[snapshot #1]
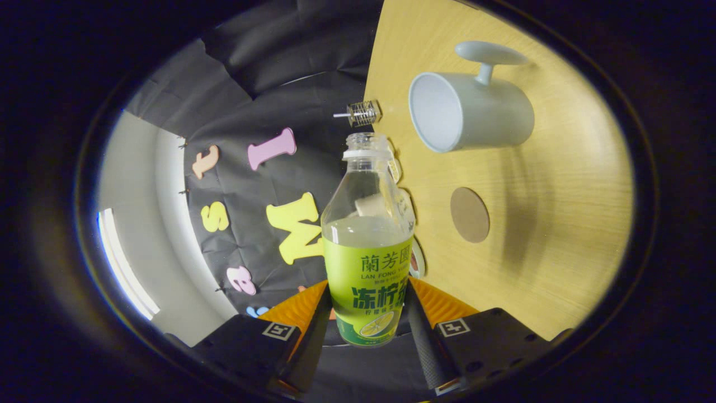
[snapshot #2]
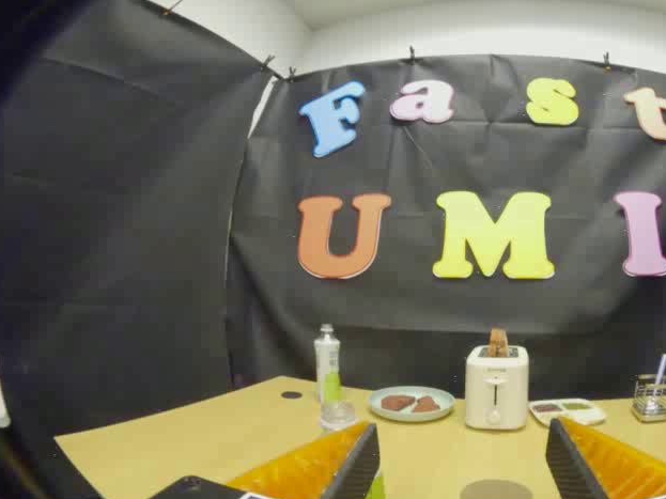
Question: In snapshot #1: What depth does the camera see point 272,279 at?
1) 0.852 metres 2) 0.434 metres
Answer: 1

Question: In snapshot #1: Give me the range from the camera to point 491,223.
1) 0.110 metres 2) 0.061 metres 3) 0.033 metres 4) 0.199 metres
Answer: 4

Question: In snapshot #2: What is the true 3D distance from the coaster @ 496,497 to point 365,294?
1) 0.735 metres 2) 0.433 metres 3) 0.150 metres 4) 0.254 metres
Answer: 1

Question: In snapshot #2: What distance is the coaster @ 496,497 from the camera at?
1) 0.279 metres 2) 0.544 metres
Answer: 1

